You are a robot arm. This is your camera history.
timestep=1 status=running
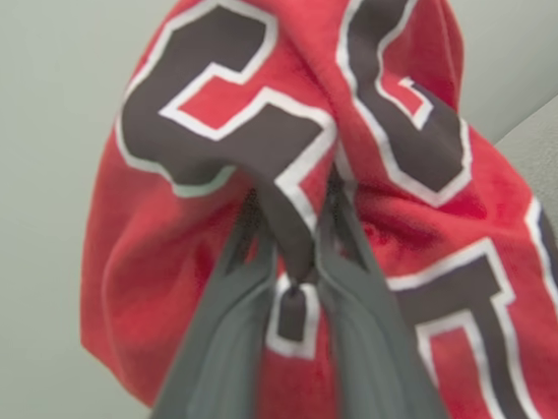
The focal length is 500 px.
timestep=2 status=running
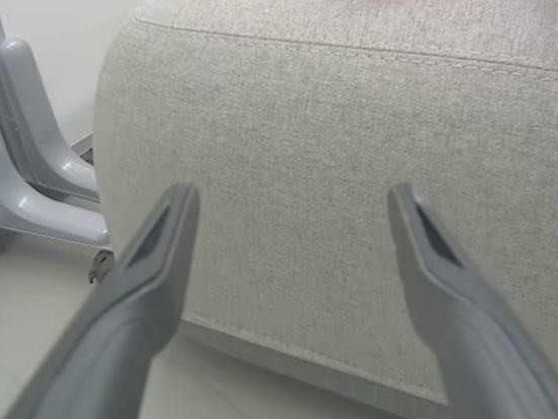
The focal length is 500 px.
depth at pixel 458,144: 9.0 in
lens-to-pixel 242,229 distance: 12.0 in
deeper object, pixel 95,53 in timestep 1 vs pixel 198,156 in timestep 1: pixel 95,53 in timestep 1
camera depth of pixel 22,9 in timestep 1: 18.4 in
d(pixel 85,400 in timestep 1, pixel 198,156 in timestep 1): 24.5 in
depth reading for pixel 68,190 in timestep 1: 21.4 in
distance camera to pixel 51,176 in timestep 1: 20.8 in
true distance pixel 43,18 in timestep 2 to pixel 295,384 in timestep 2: 19.2 in
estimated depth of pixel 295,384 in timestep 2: 18.5 in
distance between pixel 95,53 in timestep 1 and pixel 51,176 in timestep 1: 5.4 in
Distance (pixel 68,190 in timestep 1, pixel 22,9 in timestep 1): 7.4 in
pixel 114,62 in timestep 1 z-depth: 21.0 in
